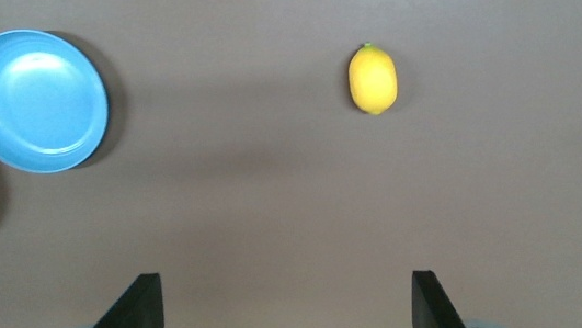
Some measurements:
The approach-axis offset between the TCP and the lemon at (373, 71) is 0.367 m.
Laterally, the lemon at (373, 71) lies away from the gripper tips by 0.084 m right.
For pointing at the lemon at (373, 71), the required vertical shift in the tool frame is up.
